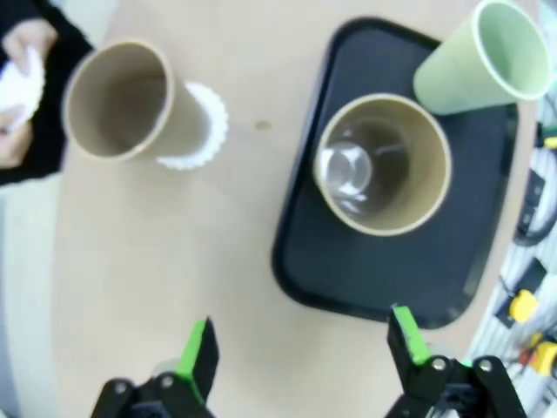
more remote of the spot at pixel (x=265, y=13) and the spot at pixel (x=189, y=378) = The spot at pixel (x=265, y=13).
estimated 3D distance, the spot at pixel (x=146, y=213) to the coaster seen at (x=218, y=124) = 13.2 centimeters.
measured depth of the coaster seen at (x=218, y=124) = 33.5 centimeters.
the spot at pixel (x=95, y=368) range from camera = 37.9 centimeters.
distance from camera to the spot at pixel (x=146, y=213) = 34.9 centimeters.
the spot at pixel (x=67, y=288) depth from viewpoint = 36.5 centimeters.
